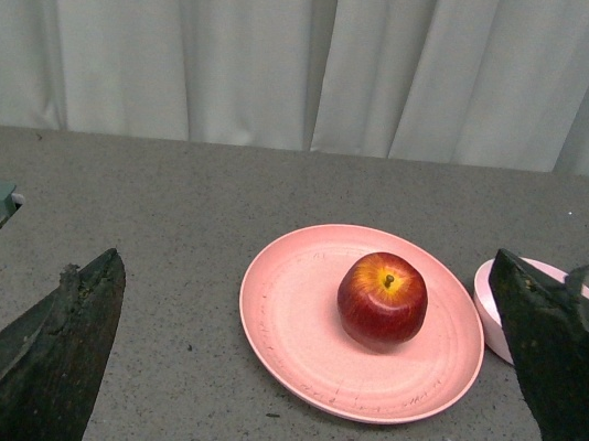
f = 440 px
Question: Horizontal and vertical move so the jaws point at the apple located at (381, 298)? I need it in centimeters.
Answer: right by 9.1 / down by 20.2

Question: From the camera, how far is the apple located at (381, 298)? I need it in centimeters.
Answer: 37.0

